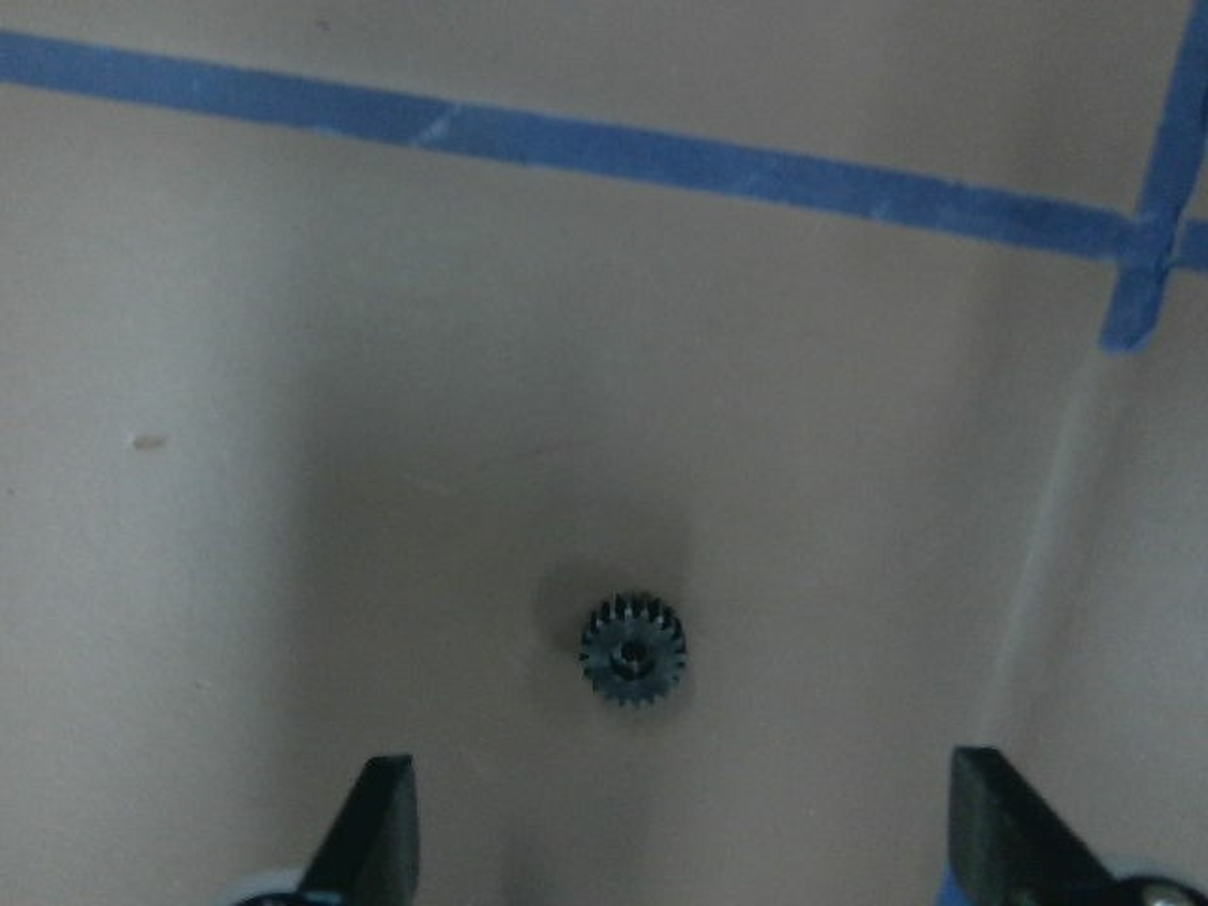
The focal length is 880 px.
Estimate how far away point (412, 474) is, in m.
0.184
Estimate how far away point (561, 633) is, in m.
0.190
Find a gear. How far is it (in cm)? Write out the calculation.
Location: (635, 650)
Edges: (633, 593), (633, 703)
Apparent size = 703 - 593 = 110 px
Real size: about 2.3 cm
Depth = focal length * real size / apparent size = 880 * 2.3 / 110 = 18.4 cm
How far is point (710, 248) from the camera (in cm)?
17.3
